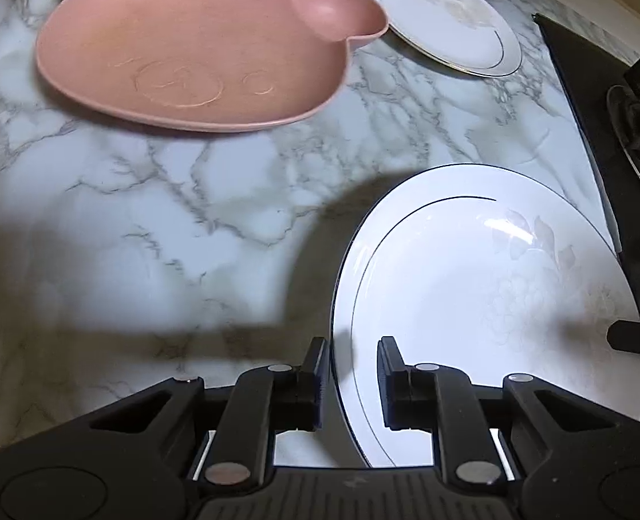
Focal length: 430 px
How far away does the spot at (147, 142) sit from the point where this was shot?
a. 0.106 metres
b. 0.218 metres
b
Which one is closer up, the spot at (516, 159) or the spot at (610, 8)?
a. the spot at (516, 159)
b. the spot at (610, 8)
a
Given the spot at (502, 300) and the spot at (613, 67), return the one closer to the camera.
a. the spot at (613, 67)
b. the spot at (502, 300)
b
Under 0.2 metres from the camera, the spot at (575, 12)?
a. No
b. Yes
a
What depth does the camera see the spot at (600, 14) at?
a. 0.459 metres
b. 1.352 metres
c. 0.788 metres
a
